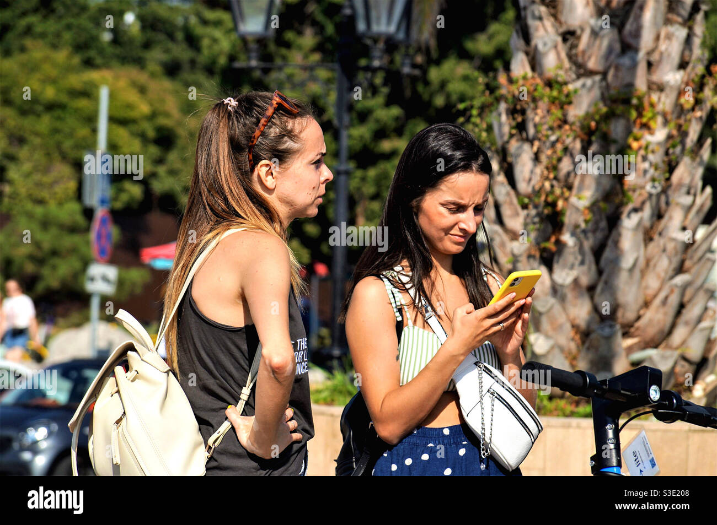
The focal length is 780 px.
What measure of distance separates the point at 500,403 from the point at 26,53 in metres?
32.8

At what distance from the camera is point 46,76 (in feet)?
97.0

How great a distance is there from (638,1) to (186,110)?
3078 centimetres

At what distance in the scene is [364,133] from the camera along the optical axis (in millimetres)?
16703

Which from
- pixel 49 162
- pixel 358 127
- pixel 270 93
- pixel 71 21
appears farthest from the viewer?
pixel 71 21

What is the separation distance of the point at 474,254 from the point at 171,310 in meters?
1.02

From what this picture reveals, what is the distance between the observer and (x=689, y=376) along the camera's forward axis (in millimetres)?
4816

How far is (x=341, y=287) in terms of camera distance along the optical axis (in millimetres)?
6797

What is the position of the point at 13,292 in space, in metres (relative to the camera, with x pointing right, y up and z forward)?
(-6.36, -0.55, 14.39)

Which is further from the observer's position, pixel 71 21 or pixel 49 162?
pixel 71 21

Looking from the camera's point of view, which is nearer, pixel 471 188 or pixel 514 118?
pixel 471 188

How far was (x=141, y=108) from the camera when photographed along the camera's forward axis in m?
31.0

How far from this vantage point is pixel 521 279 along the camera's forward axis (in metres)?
2.06

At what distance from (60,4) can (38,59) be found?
9902 mm

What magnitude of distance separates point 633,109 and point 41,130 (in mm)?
27979

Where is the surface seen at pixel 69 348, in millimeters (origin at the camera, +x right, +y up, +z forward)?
(-7153, -2127, 19312)

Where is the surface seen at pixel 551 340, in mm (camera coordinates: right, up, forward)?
(1208, -490, 4883)

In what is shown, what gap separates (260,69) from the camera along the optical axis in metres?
9.70

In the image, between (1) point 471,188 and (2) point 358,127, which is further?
(2) point 358,127

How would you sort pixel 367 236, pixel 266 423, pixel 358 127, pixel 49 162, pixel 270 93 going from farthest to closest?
1. pixel 49 162
2. pixel 358 127
3. pixel 367 236
4. pixel 270 93
5. pixel 266 423

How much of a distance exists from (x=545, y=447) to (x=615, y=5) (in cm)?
277

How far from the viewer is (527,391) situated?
2.34m

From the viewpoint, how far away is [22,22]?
121ft
